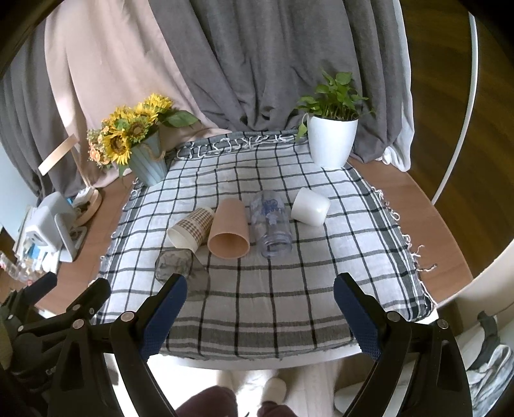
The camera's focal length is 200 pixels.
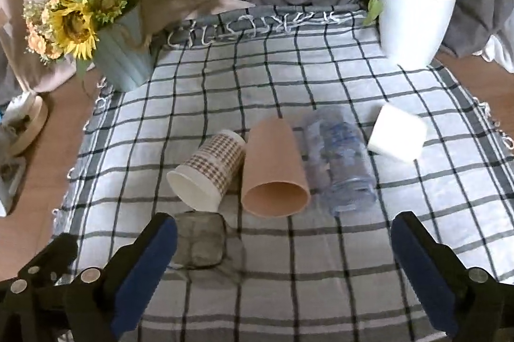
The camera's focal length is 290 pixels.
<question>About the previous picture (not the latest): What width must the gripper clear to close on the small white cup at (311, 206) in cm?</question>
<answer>That'd be about 6.7 cm.</answer>
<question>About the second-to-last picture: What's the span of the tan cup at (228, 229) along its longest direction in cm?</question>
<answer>I'd guess 12.0 cm.</answer>
